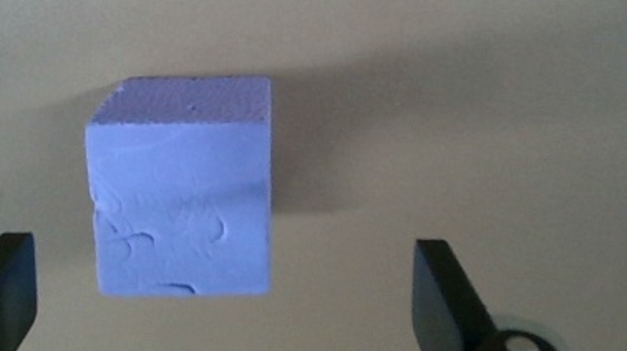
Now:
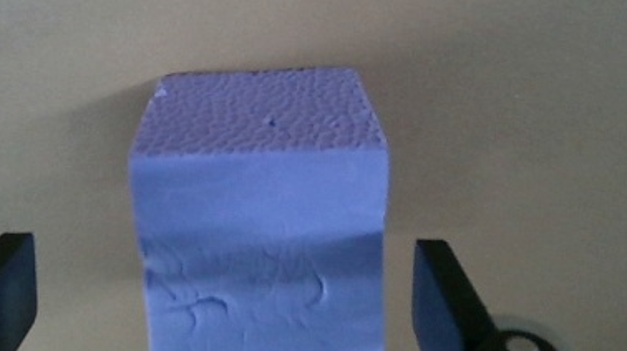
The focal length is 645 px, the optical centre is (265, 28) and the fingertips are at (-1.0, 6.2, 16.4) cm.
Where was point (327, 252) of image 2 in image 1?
[226, 201]
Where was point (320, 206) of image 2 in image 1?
[220, 165]
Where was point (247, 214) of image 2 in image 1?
[169, 170]
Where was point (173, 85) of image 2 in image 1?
[130, 84]
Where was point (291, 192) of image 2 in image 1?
[200, 155]
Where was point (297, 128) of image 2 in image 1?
[209, 111]
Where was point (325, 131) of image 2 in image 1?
[228, 113]
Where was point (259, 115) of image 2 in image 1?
[186, 103]
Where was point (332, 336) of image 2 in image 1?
[230, 266]
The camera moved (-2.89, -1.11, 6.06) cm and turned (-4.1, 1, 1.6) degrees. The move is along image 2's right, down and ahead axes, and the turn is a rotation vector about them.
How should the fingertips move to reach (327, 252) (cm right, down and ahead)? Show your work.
In image 1: (226, 201)
Lens distortion: small
Corrected for the turn = (226, 201) rotated by (4.1, -1, -1.6) degrees = (220, 154)
Disparity in x = 220 - 327 = -107 px
Pixels from centre = 220 - 265 = -45 px
Depth = (focal length * move right - pixels from centre * move ahead) / disparity = (645 * (-2.89) - (-45) * 6.06) / (-107) = (-1864.05 - (-272.7)) / (-107) = -1591.35 / (-107) = 14.9 cm
Right of the camera = (x - centre x) * depth / focal length = (327 - 265) * 14.9 / 645 = 1.4 cm
Down from the camera = (y - centre y) * depth / focal length = (252 - 28) * 14.9 / 645 = 5.2 cm
Offset = (right, down, depth) - fingertips = (1.4, 5.2, 14.9) - (-1.0, 6.2, 16.4) = (2.4, -1.0, -1.5) cm
Between the fingers? maybe
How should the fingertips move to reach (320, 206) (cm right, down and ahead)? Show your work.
In image 1: (220, 165)
Lens distortion: small
Corrected for the turn = (220, 165) rotated by (4.1, -1, -1.6) degrees = (212, 119)
Disparity in x = 212 - 320 = -108 px
Pixels from centre = 212 - 265 = -53 px
Depth = (focal length * move right - pixels from centre * move ahead) / disparity = (645 * (-2.89) - (-53) * 6.06) / (-108) = (-1864.05 - (-321.18)) / (-108) = -1542.87 / (-108) = 14.3 cm
Right of the camera = (x - centre x) * depth / focal length = (320 - 265) * 14.3 / 645 = 1.2 cm
Down from the camera = (y - centre y) * depth / focal length = (206 - 28) * 14.3 / 645 = 3.9 cm
Offset = (right, down, depth) - fingertips = (1.2, 3.9, 14.3) - (-1.0, 6.2, 16.4) = (2.2, -2.3, -2.1) cm
Between the fingers? no
